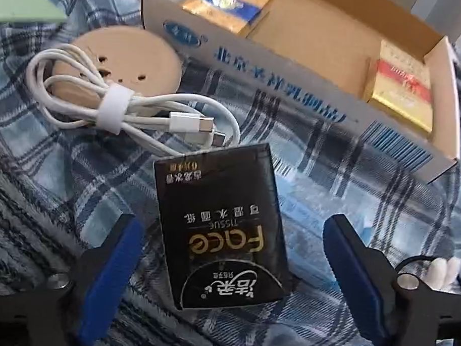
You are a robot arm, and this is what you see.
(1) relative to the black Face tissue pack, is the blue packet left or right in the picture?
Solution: right
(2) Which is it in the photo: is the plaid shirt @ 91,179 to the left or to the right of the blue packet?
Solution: left
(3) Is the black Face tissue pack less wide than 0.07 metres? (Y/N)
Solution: Y
